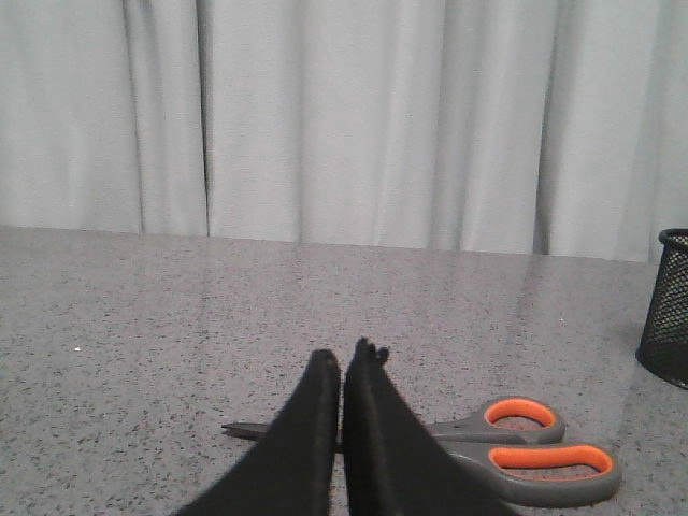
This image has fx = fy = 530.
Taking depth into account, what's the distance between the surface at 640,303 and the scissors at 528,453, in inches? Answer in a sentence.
The straight-line distance between the surface at 640,303 and the scissors at 528,453 is 12.7 inches.

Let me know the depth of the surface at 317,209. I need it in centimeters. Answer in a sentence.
The range from the camera to the surface at 317,209 is 63.0 centimeters.

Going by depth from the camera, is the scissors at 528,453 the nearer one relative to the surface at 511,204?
Yes.

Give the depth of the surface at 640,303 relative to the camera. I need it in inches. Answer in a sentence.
From the viewpoint of this photo, the surface at 640,303 is 20.7 inches away.

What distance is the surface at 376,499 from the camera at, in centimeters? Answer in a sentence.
Relative to the camera, the surface at 376,499 sits at a depth of 6.4 centimeters.

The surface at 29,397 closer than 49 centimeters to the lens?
Yes.

